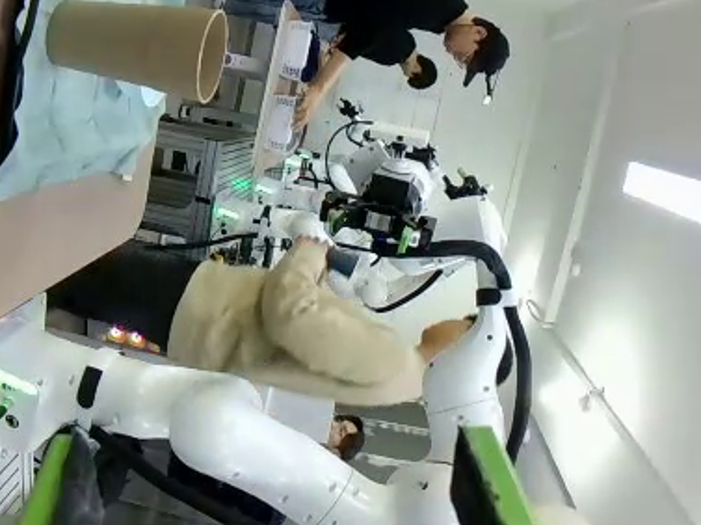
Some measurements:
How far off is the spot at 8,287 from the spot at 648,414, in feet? approximately 11 feet
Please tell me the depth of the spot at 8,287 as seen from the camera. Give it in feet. approximately 2 feet
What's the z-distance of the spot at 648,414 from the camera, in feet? approximately 10 feet
